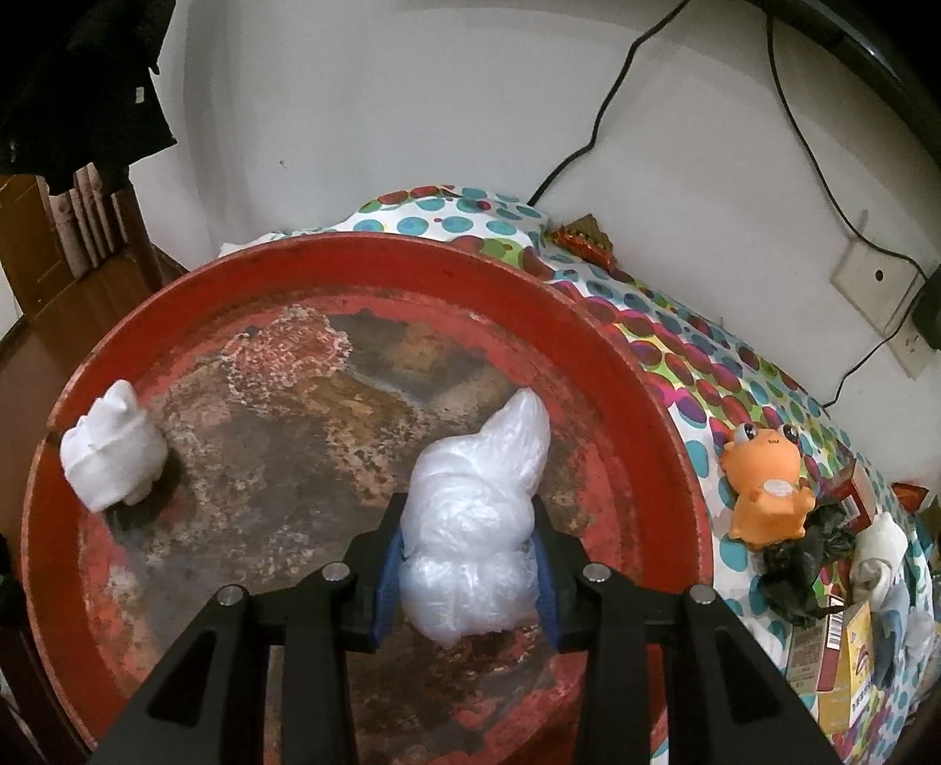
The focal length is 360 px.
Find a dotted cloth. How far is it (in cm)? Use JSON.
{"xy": [694, 359], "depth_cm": 24.2}
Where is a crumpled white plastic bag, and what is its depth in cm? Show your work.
Pixel: (471, 506)
Edges: (402, 512), (534, 521)
Size in the image = √((534 − 402)² + (521 − 512)²) = 132 px
Real size ≈ 3.6 cm
Depth = focal length × real size / size in the image = 360 × 3.6 / 132 = 9.8 cm
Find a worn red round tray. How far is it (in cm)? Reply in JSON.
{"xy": [641, 377], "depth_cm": 16.2}
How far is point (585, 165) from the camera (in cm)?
26.4
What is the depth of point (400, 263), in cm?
21.9
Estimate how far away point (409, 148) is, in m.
0.340
